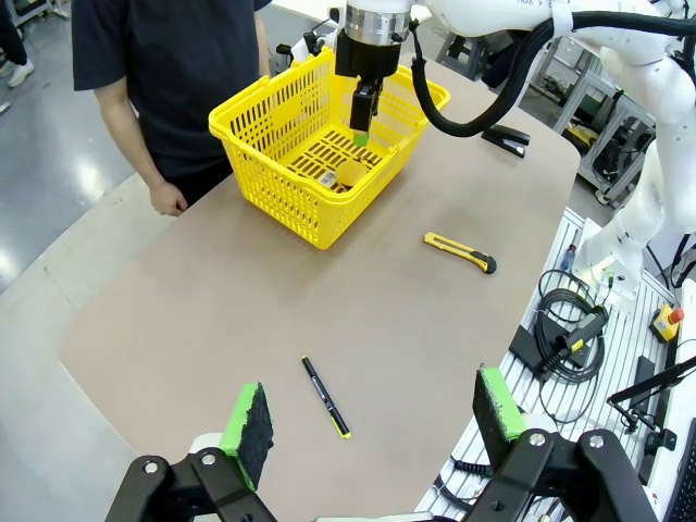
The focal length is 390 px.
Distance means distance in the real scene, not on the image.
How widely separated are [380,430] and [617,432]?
63.1 cm

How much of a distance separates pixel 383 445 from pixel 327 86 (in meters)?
0.65

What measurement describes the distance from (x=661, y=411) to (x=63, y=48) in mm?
4302

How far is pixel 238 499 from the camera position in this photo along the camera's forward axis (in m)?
0.08

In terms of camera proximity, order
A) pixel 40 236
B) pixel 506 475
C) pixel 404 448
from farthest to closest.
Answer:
pixel 40 236
pixel 404 448
pixel 506 475

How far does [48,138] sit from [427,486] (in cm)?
264.2

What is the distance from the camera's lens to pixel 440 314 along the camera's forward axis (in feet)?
2.09

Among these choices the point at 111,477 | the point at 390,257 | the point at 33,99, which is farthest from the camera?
the point at 33,99

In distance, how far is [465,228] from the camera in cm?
73.6

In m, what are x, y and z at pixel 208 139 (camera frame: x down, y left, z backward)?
(-0.272, 0.302, -0.797)

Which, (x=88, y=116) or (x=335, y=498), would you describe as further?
(x=88, y=116)

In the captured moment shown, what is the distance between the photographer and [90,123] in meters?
1.96

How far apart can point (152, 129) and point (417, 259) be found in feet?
1.98

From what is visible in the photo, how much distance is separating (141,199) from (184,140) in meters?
1.16

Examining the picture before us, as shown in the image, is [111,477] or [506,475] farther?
[111,477]

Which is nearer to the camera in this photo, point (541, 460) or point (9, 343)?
point (541, 460)

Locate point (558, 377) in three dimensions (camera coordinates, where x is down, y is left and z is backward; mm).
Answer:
(250, -467, -757)

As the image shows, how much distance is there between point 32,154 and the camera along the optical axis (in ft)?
5.86

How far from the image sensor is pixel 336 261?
0.66 meters

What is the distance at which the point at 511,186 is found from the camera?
82.0 centimetres

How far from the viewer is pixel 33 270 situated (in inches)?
57.09

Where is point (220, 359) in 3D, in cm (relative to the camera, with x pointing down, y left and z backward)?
(14.0, 18.6, -55.1)

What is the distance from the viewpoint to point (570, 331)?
2.697ft
